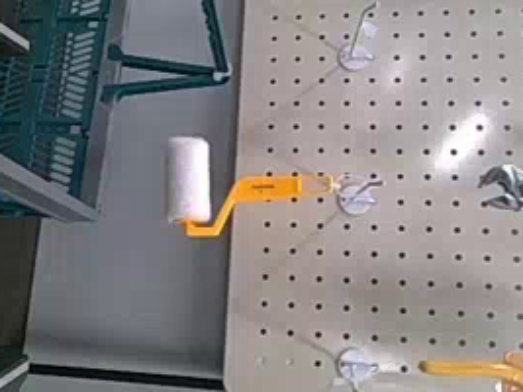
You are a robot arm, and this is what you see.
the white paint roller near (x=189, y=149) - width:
4 cm
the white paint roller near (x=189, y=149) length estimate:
8 cm
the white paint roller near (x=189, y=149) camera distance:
39 cm
